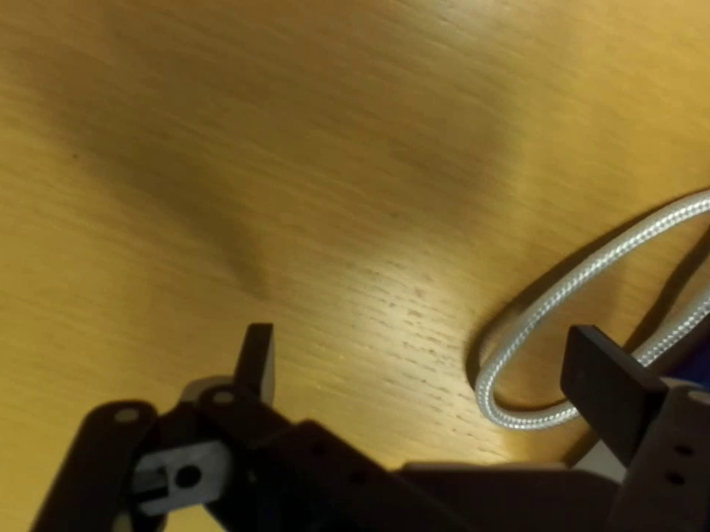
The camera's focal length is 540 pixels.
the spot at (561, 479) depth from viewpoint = 9.6 centimetres
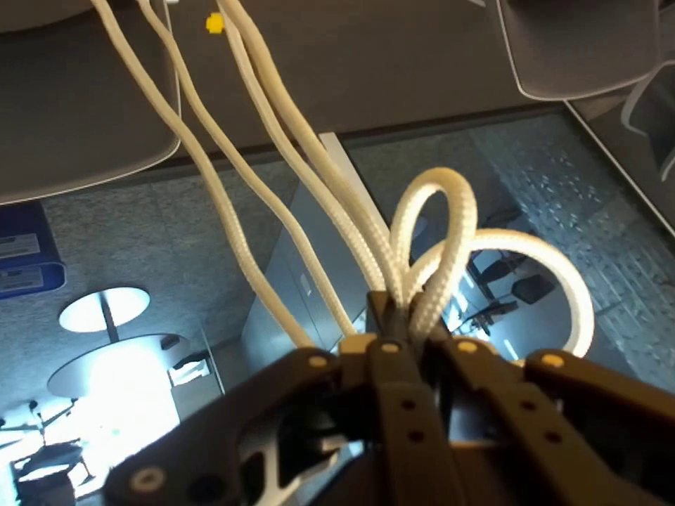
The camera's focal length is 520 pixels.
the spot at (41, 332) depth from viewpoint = 315.3 centimetres
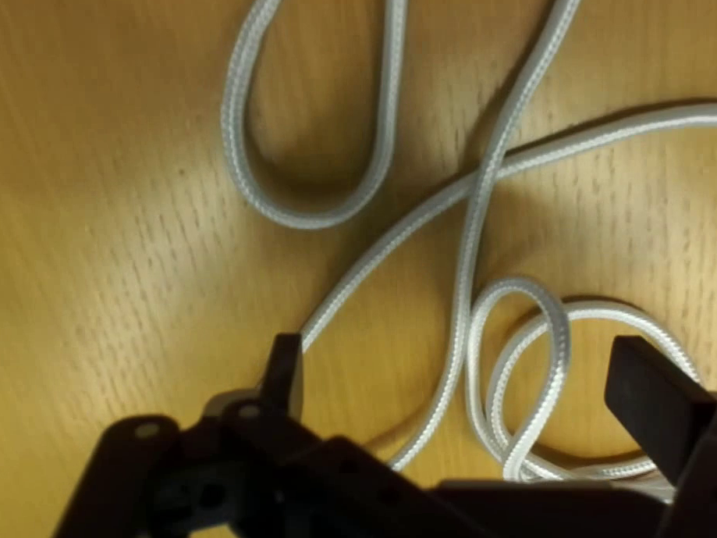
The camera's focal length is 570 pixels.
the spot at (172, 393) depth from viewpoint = 20.9 centimetres
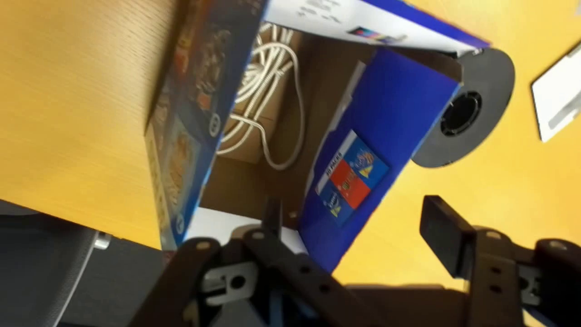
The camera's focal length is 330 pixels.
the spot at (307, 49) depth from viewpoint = 41.6 centimetres
